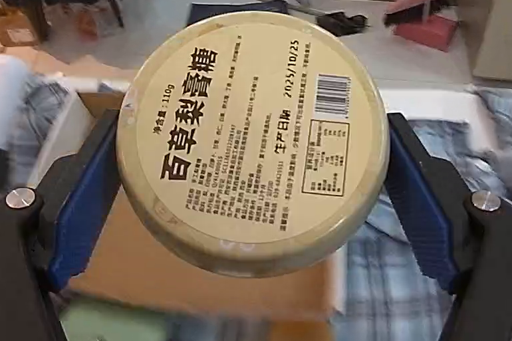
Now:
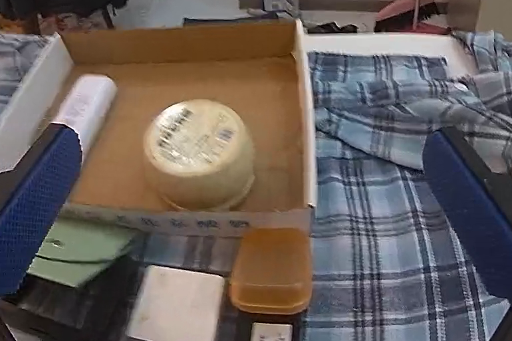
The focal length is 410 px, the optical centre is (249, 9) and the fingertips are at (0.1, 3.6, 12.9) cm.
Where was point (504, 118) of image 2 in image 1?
out of view
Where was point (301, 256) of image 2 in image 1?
out of view
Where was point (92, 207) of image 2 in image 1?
[128, 302]
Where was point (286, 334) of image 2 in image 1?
out of view
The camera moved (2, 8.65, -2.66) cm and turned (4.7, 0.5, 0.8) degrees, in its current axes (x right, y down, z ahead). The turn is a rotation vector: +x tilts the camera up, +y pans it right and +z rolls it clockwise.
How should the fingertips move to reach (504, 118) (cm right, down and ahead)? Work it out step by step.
Match in image 1: out of view, so can't triangulate
Depth ~ 24.1 cm
Right of the camera ~ 18.0 cm
Down from the camera ~ 7.7 cm
From the fingertips = (right, down, depth) - fingertips = (18.0, 7.7, 24.1) - (0.1, 3.6, 12.9) = (17.9, 4.1, 11.2) cm
Would the fingertips close on that exact spot? no
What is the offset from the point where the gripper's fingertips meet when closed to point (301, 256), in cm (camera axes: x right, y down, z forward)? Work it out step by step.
Match in image 1: out of view, so can't triangulate
Depth ~ 18.8 cm
Right of the camera ~ 2.8 cm
Down from the camera ~ 13.1 cm
From the fingertips = (right, down, depth) - fingertips = (2.8, 13.1, 18.8) - (0.1, 3.6, 12.9) = (2.7, 9.5, 5.9) cm
Would the fingertips close on that exact spot? no
